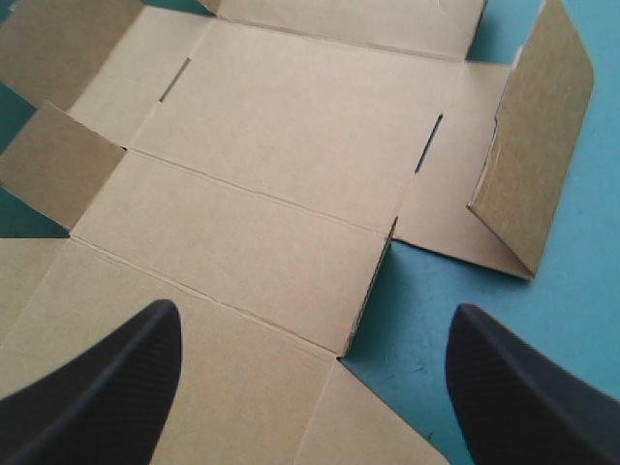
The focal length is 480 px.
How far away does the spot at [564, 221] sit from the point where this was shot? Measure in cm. The image puts the spot at [564, 221] at a depth of 34.8 centimeters.
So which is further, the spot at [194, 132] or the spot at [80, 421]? Of the pair the spot at [194, 132] and the spot at [80, 421], the one farther out is the spot at [194, 132].
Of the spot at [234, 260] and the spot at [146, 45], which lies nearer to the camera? Depth-wise, of the spot at [234, 260] and the spot at [146, 45], the nearer is the spot at [234, 260].
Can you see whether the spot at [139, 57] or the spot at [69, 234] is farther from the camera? Ranking the spot at [139, 57] and the spot at [69, 234] by depth, the farther comes out as the spot at [139, 57].
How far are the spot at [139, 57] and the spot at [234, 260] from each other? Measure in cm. The straight-line distance between the spot at [139, 57] and the spot at [234, 260] is 27.7 centimeters.
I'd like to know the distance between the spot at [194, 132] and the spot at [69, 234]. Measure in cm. The real-world distance between the spot at [194, 132] and the spot at [69, 234] is approximately 15.0 centimeters.
